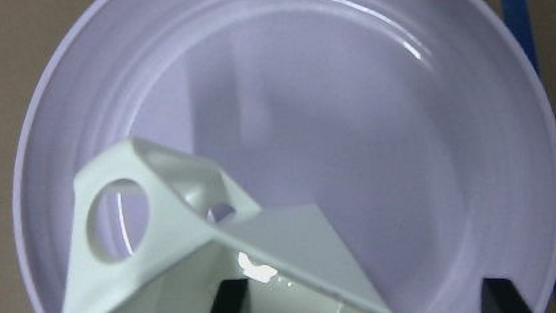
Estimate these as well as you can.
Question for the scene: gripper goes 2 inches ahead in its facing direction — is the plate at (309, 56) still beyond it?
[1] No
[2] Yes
2
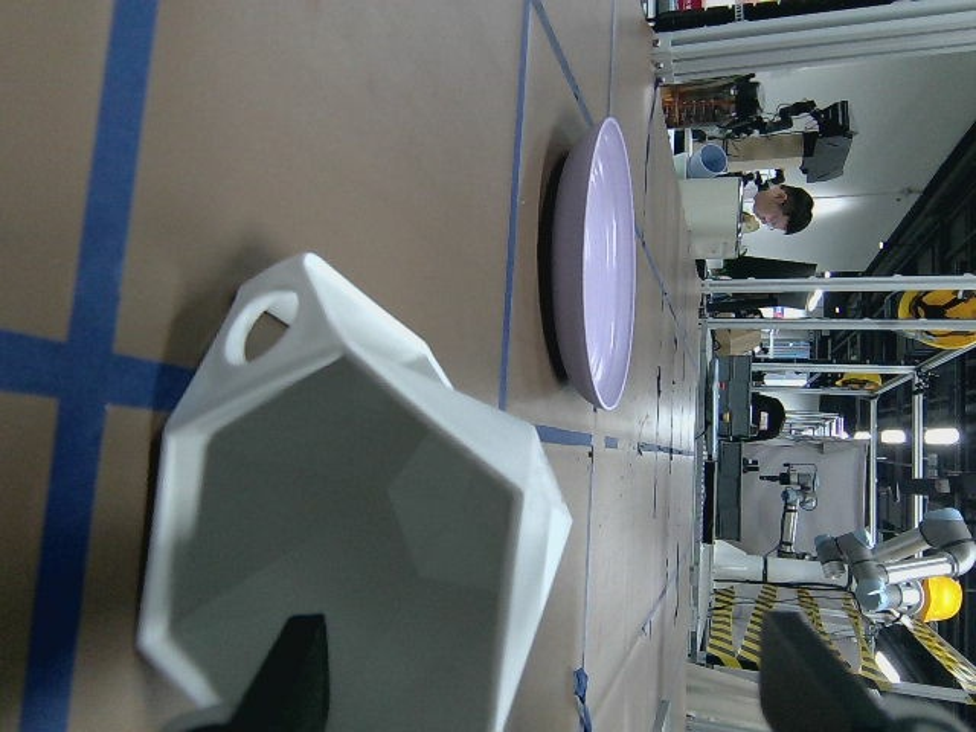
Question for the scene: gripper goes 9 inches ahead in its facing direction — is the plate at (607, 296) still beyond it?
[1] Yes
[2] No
1
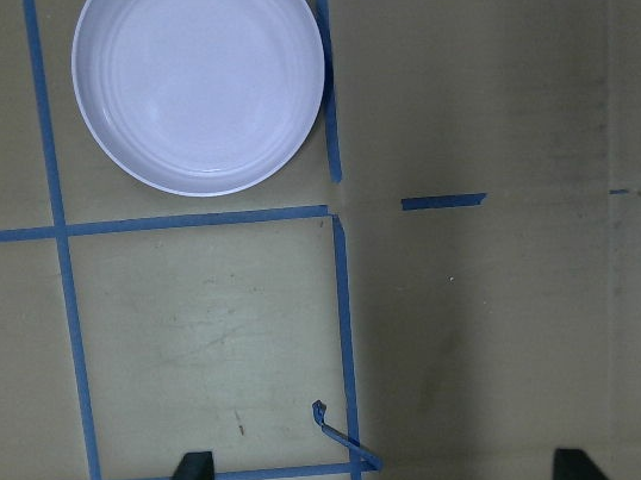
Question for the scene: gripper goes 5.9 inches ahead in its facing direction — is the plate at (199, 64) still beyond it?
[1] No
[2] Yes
2
